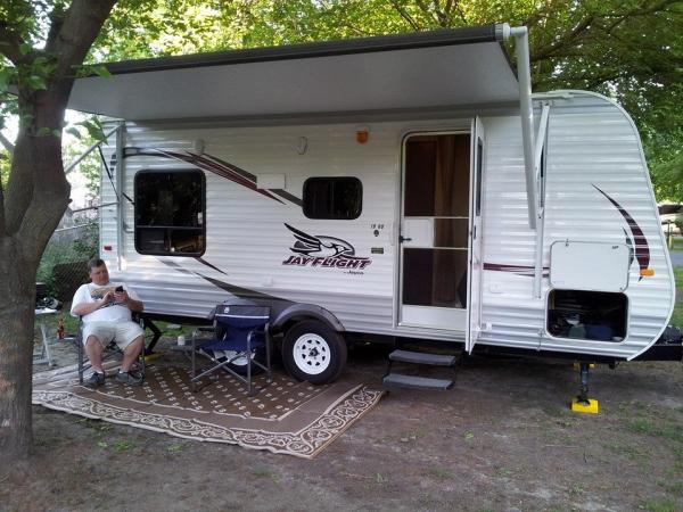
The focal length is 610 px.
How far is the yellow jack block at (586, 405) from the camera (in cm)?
491.0
